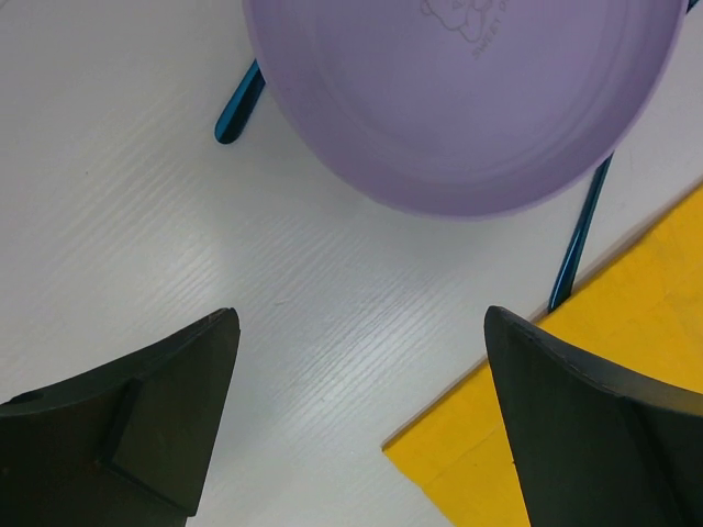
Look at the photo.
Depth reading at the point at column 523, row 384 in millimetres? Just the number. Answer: 115
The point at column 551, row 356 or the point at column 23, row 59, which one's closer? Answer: point at column 551, row 356
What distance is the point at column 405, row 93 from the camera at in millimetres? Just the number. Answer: 211
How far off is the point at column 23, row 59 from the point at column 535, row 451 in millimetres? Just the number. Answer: 243
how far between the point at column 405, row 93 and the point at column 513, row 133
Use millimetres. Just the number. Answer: 61
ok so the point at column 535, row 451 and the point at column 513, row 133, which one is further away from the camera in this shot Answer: point at column 513, row 133
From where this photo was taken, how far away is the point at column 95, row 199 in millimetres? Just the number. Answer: 200
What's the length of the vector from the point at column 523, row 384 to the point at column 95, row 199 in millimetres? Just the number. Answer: 199
